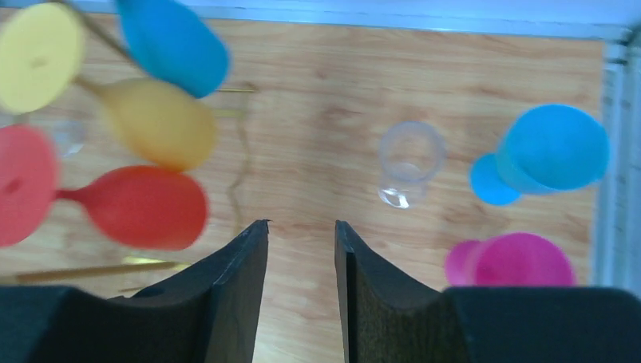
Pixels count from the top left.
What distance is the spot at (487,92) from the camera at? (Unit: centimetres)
49.9 centimetres

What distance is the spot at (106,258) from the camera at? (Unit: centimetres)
54.9 centimetres

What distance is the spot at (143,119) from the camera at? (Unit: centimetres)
28.9 centimetres

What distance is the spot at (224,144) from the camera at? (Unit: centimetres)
55.1 centimetres

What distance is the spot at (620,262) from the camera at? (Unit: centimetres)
44.9 centimetres

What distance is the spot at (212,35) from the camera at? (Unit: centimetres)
35.1 centimetres

